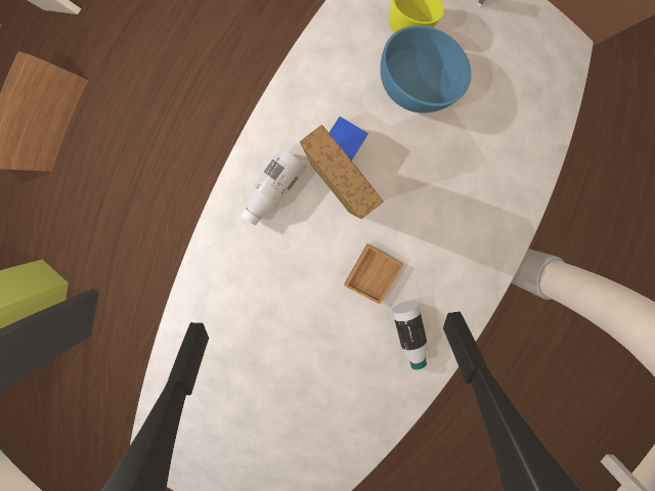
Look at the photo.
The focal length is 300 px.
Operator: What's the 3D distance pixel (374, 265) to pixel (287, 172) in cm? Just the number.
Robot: 20.9
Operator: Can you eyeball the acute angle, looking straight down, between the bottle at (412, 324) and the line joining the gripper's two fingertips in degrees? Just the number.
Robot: 75
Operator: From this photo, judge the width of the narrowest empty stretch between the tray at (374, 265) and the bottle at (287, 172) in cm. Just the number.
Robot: 15.3
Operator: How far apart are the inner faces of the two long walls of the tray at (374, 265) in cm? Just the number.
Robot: 6.0
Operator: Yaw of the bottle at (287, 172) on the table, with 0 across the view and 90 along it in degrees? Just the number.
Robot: 53
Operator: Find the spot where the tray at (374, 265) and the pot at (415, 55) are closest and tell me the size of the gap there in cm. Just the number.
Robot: 23.4
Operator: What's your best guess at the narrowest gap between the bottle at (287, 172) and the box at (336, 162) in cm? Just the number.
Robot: 0.7
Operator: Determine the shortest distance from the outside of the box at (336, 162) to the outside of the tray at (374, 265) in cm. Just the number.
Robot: 5.9
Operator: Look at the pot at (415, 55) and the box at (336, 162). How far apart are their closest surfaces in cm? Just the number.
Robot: 14.3
